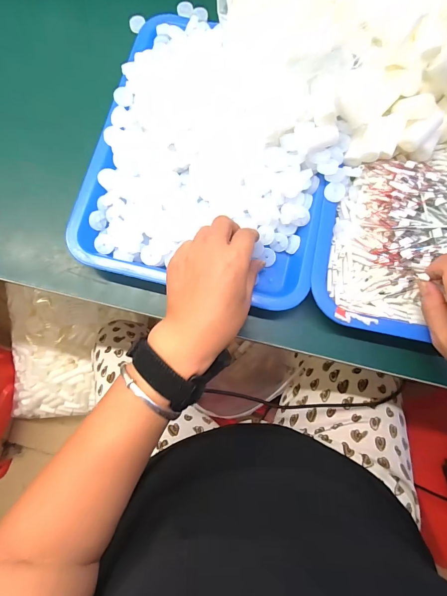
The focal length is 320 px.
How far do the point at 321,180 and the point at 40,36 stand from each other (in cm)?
46.1

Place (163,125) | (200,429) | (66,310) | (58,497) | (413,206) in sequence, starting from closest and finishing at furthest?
(58,497) → (413,206) → (163,125) → (200,429) → (66,310)

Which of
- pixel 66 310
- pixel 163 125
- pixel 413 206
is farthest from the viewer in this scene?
pixel 66 310

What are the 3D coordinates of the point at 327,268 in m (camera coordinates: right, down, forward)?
(0.109, -0.030, 0.338)

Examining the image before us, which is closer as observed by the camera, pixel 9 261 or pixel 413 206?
pixel 413 206

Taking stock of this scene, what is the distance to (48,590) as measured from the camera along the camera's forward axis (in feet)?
0.689

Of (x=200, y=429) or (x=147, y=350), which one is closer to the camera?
(x=147, y=350)

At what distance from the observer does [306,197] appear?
1.151ft

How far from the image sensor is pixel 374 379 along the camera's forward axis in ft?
1.591

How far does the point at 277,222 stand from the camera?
0.353m

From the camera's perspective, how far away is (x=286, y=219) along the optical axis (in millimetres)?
348

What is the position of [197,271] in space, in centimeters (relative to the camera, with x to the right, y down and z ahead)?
(-2.2, -2.2, 27.3)

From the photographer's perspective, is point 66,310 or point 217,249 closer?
point 217,249

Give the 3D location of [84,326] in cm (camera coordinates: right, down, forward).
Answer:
(-36.7, 7.4, 85.3)

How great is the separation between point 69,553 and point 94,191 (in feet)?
1.060

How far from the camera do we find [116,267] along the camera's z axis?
1.108 feet

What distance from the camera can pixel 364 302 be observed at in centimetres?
34.3

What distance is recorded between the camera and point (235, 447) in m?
0.422

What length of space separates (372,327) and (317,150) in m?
0.189

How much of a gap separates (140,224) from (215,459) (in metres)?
0.297

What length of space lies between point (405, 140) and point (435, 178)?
0.051 m

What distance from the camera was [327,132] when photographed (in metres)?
0.325

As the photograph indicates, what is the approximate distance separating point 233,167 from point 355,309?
0.201 m
